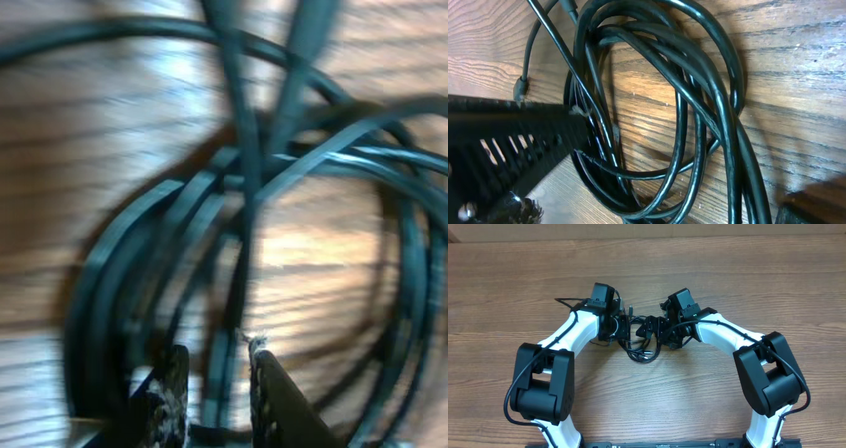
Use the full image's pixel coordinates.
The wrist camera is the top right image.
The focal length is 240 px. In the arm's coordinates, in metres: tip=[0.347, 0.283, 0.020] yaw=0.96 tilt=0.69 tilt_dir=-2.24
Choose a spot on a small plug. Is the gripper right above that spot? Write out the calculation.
Small plug: pixel (523, 83)
Spot straight below the gripper: (686, 191)
Error right in the picture ≈ -0.197 m
Error up in the picture ≈ 0.016 m
Picture right, in the arm's axes = (cos(yaw), sin(yaw)) = (cos(0.96), sin(0.96)) = (0.574, 0.819)
Picture up, in the arm's axes = (-sin(yaw), cos(yaw)) = (-0.819, 0.574)
Move = error right × picture right + error up × picture up = -0.197 × (0.574, 0.819) + 0.016 × (-0.819, 0.574) = (-0.126, -0.152) m
Goal = tip + move = (0.347, 0.283) + (-0.126, -0.152) = (0.221, 0.131) m
Distance to move = √((-0.126)² + (-0.152)²) = 0.197 m
Lined up (within 0.02 m)? 0.197 ≥ 0.02, so no
